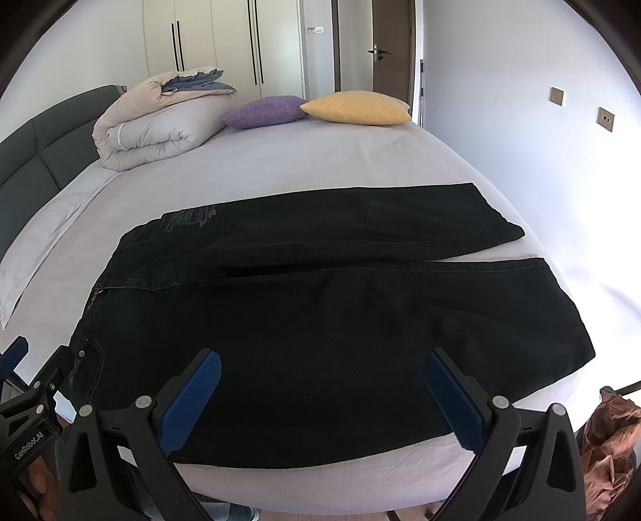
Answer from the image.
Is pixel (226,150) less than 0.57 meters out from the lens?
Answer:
No
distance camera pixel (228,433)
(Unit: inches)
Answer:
7.2 inches
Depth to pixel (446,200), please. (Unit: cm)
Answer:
40.4 centimeters
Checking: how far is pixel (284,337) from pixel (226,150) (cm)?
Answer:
76.8 centimeters
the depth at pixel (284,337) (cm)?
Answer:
24.9 centimeters
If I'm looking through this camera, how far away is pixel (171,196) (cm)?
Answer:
53.9 centimeters
